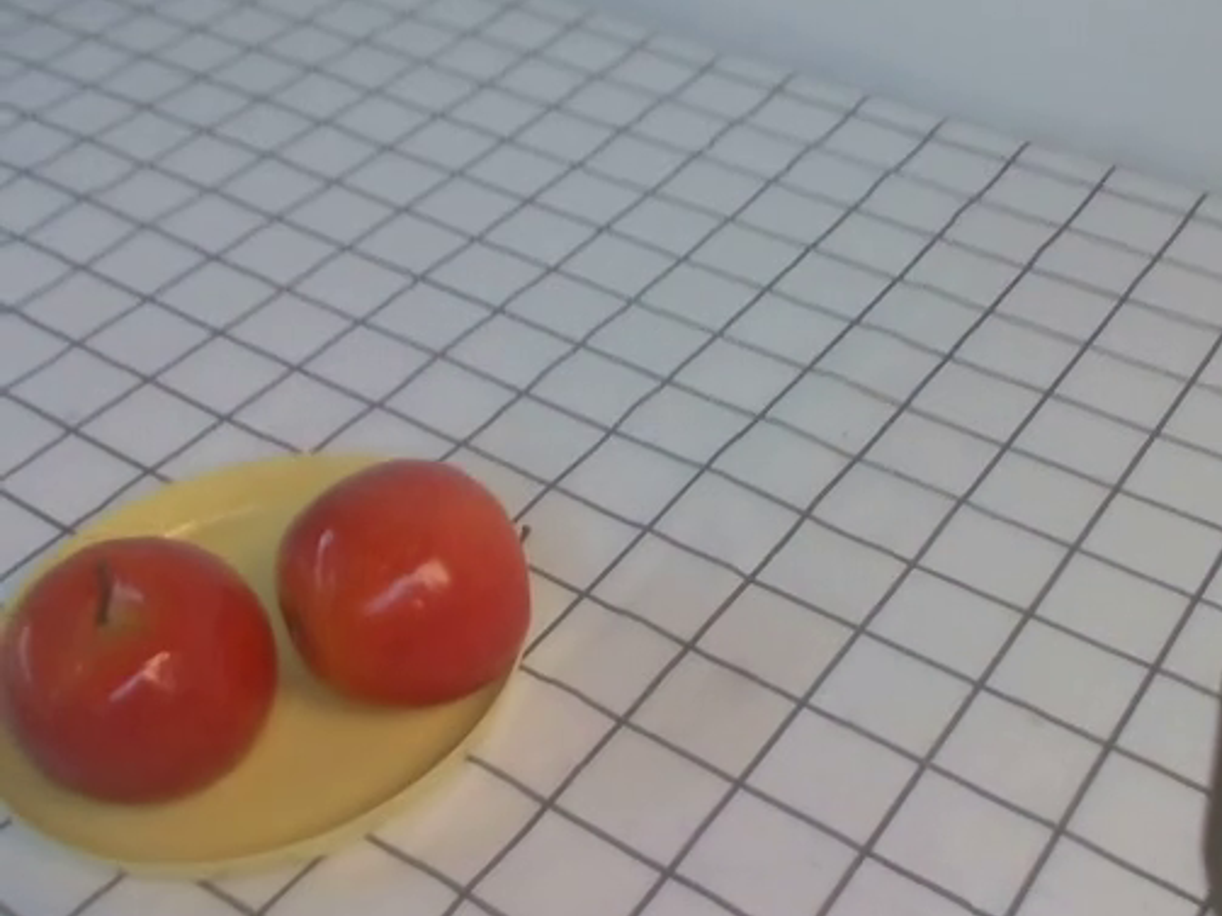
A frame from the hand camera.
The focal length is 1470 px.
Q1. The apple @ x=402, y=572 — how wide is it in reality?
A1. Around 0.074m, I'd say.

Q2. Quick one: depth of the yellow plate @ x=331, y=766?
A2. The depth is 0.456m.

